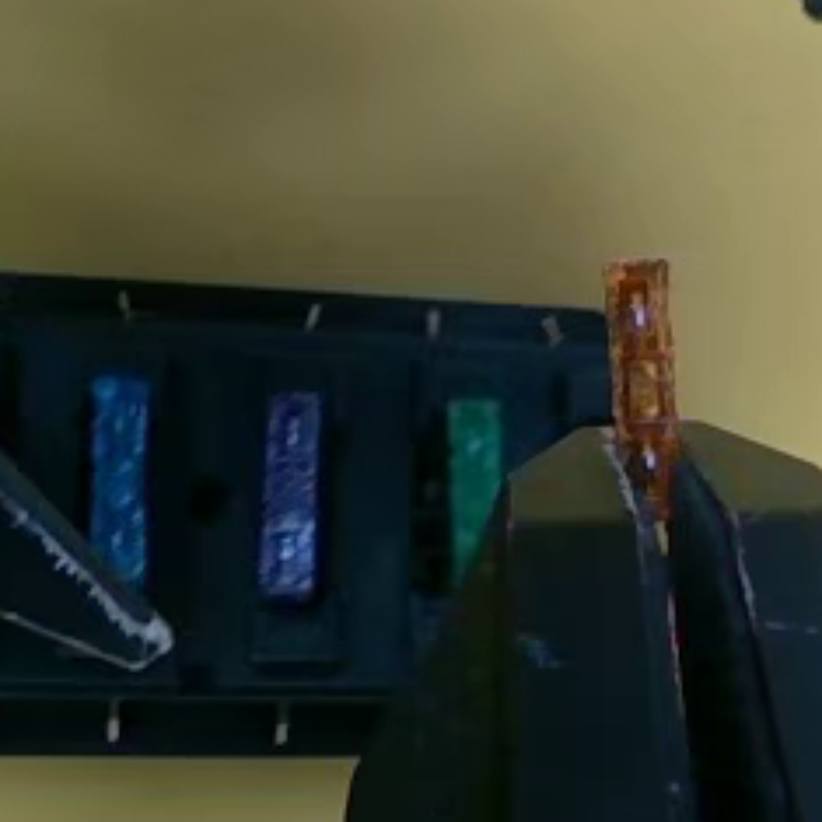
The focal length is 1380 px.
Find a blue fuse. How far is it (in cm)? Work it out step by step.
Pixel: (292, 414)
Edges: (287, 603), (294, 393)
Span in pixels = √((294 − 287)² + (603 − 393)²) = 210 px
Actual span ≈ 2.1 cm
Depth = focal length × actual span / span in pixels = 1380 × 2.1 / 210 = 13.8 cm
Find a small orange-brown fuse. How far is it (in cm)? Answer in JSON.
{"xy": [641, 341], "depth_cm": 10.2}
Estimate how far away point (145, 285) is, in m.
0.161
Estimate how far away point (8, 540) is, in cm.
9.5
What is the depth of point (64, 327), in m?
0.144
